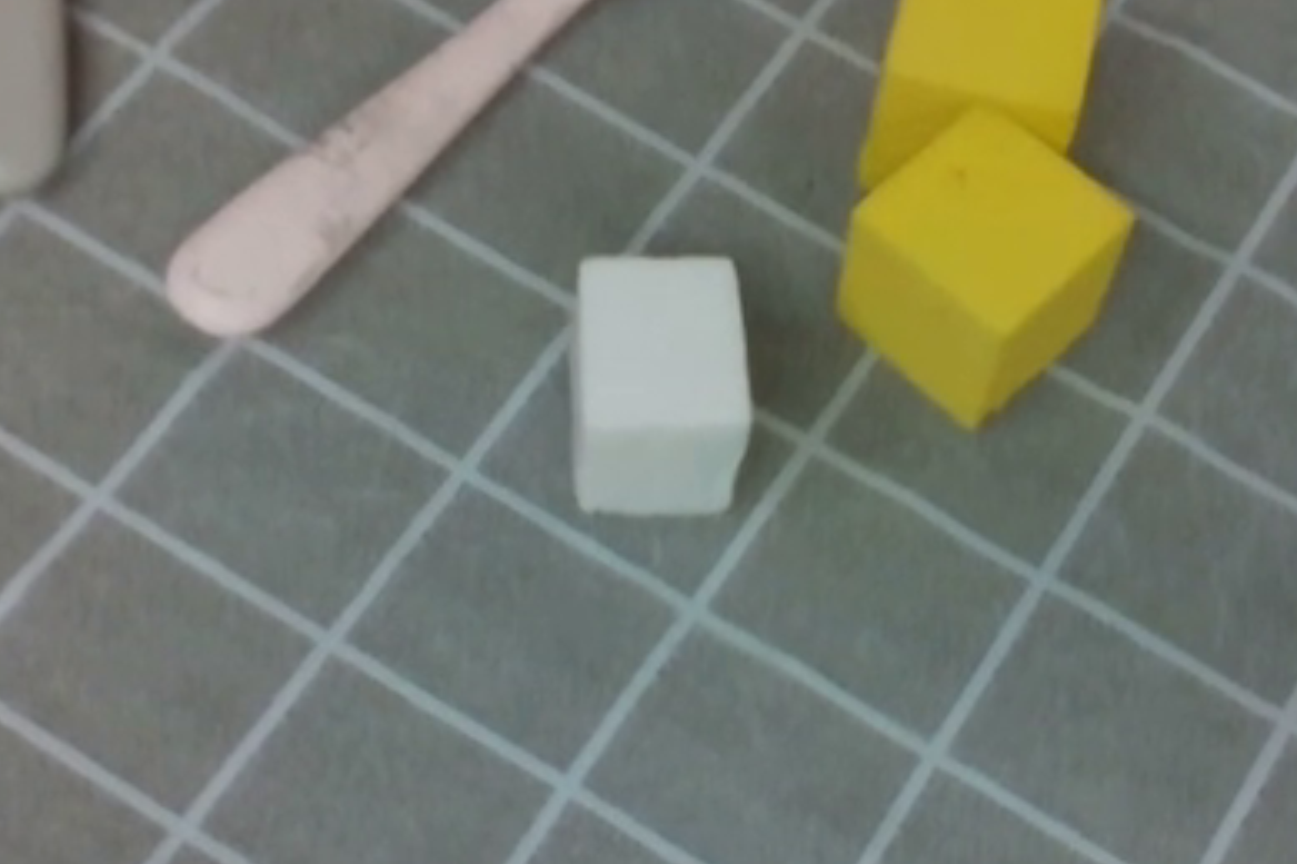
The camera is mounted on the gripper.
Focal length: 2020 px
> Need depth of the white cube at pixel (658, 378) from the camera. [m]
0.332 meters
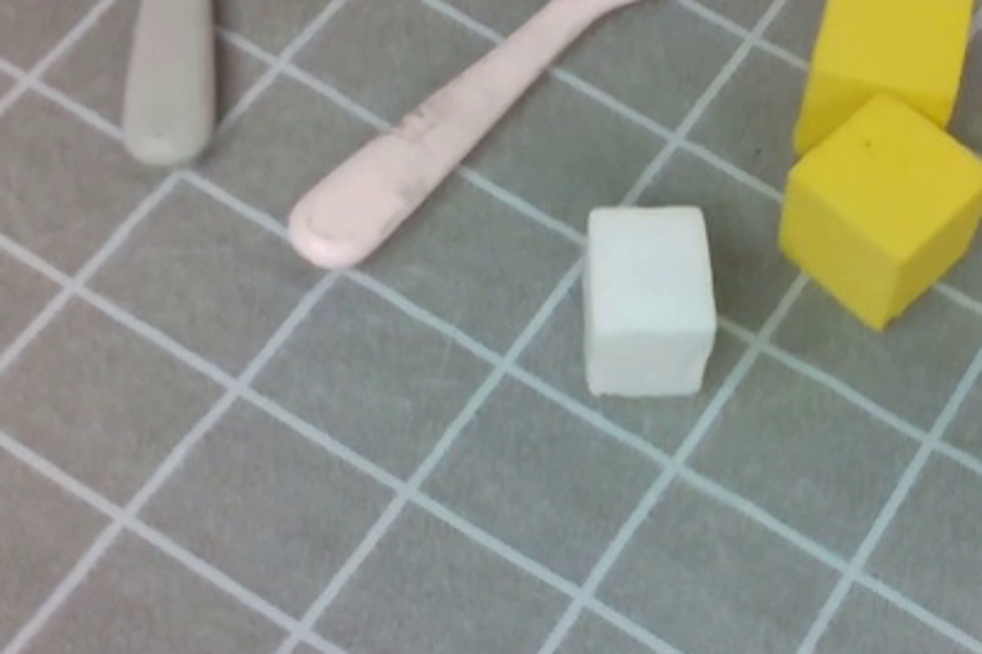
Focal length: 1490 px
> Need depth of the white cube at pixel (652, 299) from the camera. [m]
0.335 meters
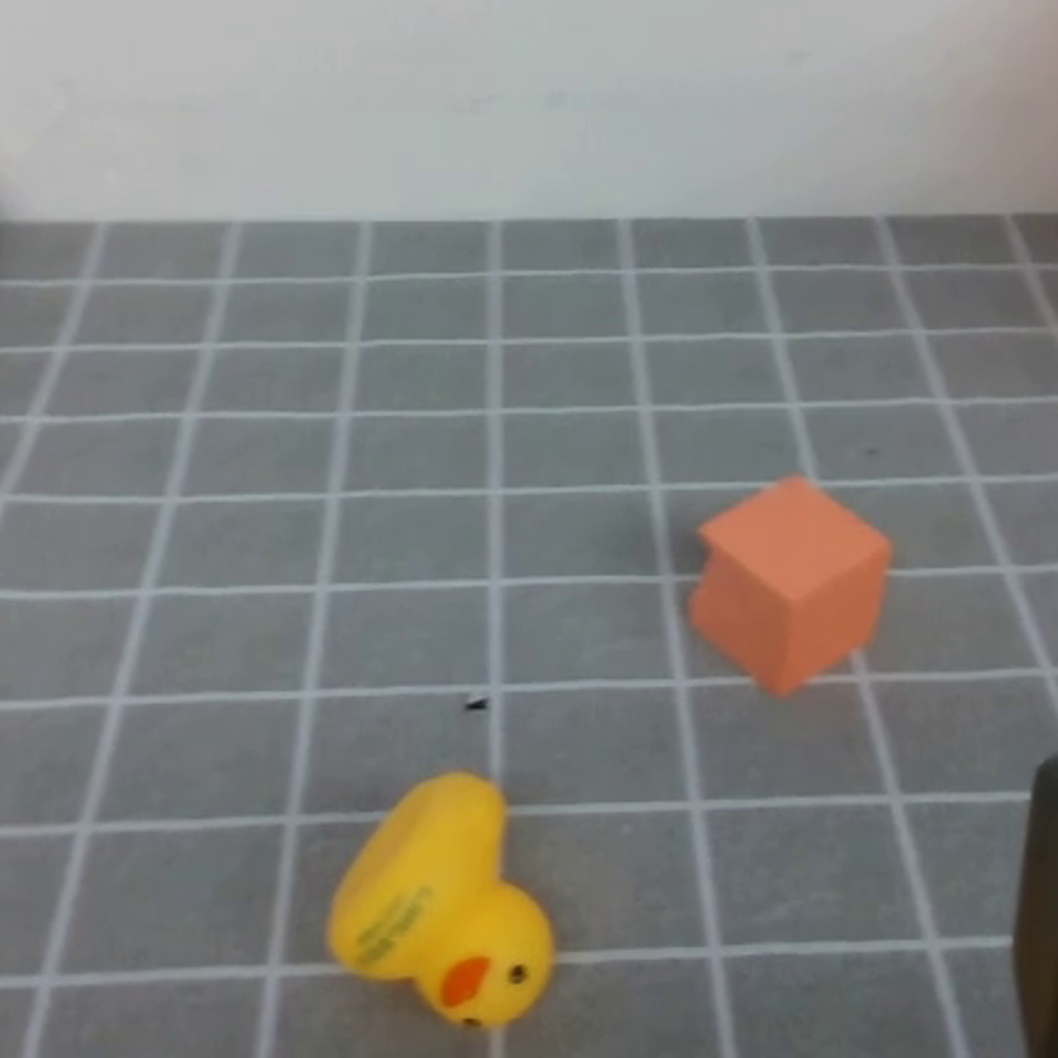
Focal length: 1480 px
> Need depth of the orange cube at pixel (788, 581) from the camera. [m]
0.386 meters
